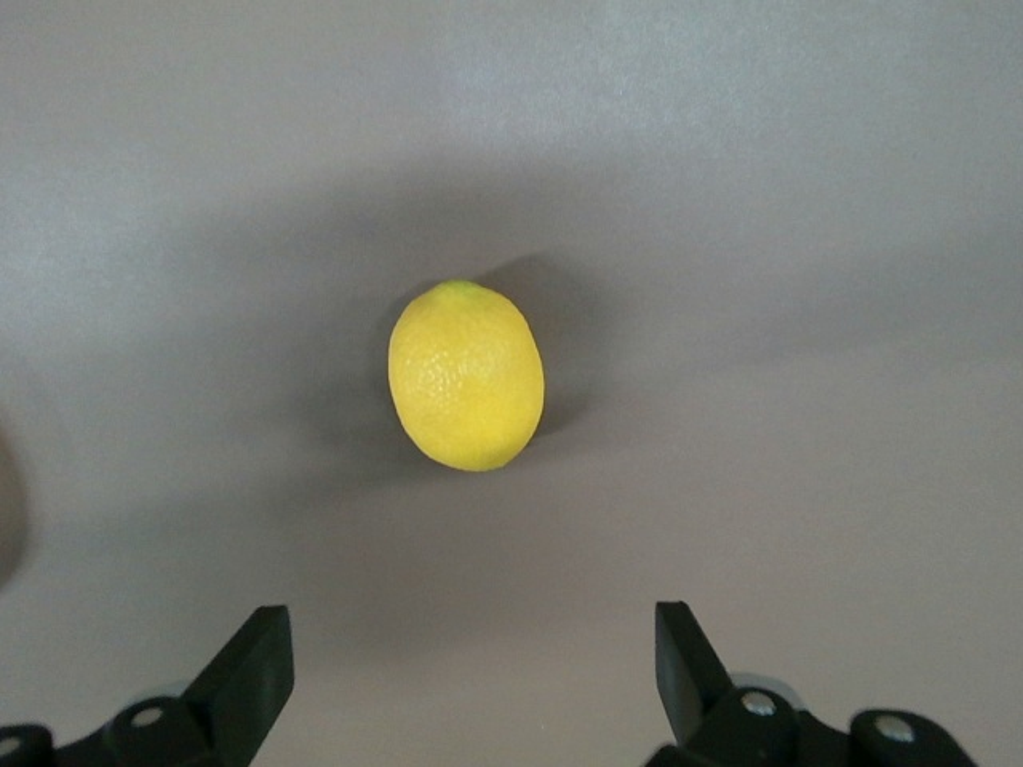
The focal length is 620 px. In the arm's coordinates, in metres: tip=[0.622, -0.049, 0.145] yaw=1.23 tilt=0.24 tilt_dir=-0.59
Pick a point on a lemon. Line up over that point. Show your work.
Lemon: at (464, 355)
Where the gripper would land: (500, 450)
Gap right in the picture ≈ -0.013 m
Gap up in the picture ≈ 0.042 m
Picture right, in the arm's axes = (cos(yaw), sin(yaw)) = (cos(1.23), sin(1.23)) = (0.334, 0.942)
Picture up, in the arm's axes = (-sin(yaw), cos(yaw)) = (-0.942, 0.334)
Move = gap right × picture right + gap up × picture up = -0.013 × (0.334, 0.942) + 0.042 × (-0.942, 0.334) = (-0.044, 0.002) m
Target = tip + move = (0.622, -0.049) + (-0.044, 0.002) = (0.578, -0.047) m
Distance to move = √((-0.044)² + 0.002²) = 0.044 m
Lined up before moving (within 0.02 m)? 0.044 ≥ 0.02, so no
